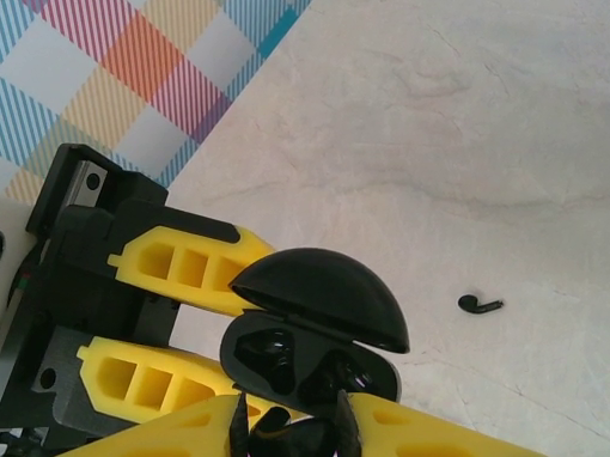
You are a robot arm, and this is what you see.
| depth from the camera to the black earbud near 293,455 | 3.4in |
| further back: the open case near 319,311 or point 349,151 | point 349,151 |
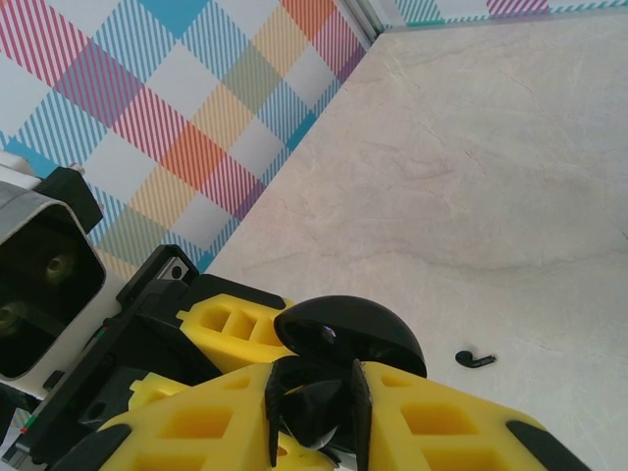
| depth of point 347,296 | 4.6in |
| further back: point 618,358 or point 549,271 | point 549,271 |
